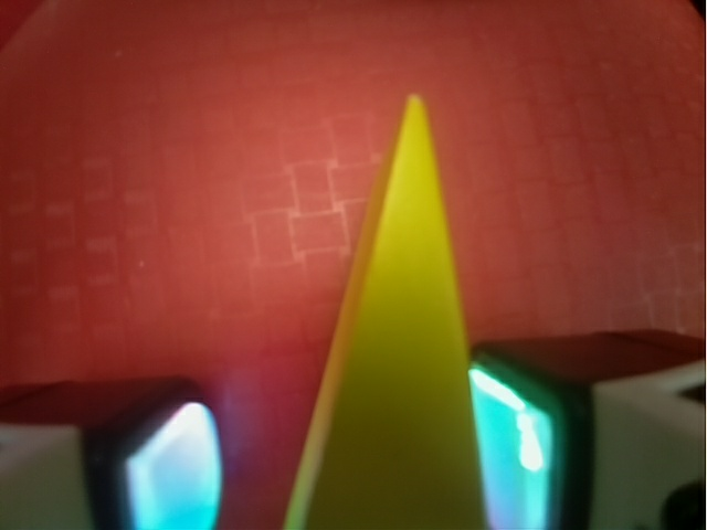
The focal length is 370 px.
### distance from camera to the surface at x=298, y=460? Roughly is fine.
66 mm

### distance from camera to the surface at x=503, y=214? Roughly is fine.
70 mm

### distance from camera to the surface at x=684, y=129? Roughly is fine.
72 mm

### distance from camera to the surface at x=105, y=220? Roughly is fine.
68 mm

